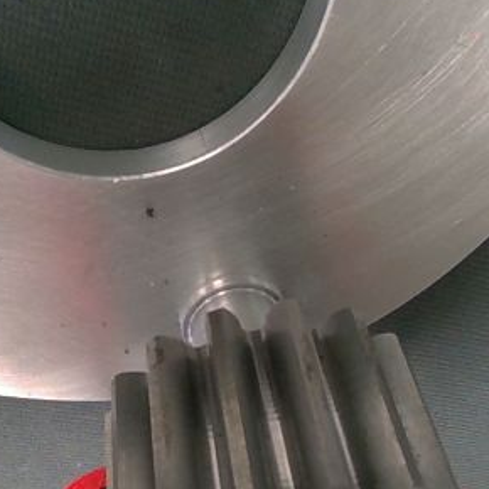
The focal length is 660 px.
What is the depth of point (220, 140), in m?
0.09
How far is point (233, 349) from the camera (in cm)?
7.4
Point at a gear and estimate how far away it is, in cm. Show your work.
Position in the image: (284, 488)
Endpoints: (110, 484), (439, 441)
Apparent size = √((439 - 110)² + (484 - 441)²) = 332 px
Physical size ≈ 3.6 cm
Depth = focal length × physical size / apparent size = 660 × 3.6 / 332 = 7.2 cm
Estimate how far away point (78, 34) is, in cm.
7.9
